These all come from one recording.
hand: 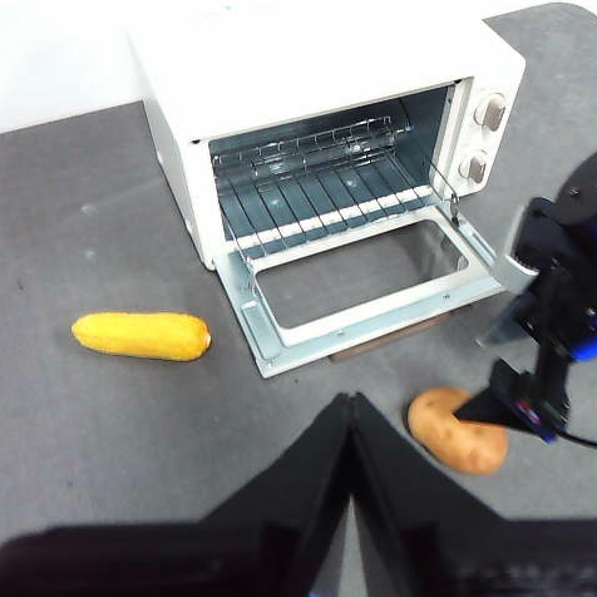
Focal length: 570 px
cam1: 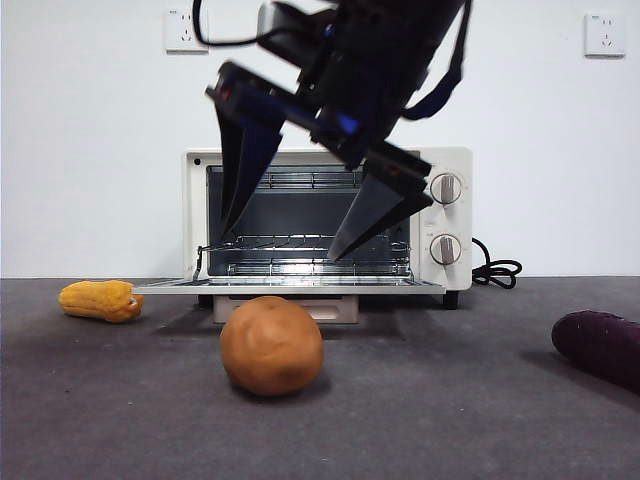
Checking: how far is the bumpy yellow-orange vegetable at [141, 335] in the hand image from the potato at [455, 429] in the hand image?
0.308m

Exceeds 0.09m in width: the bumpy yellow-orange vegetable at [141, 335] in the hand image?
no

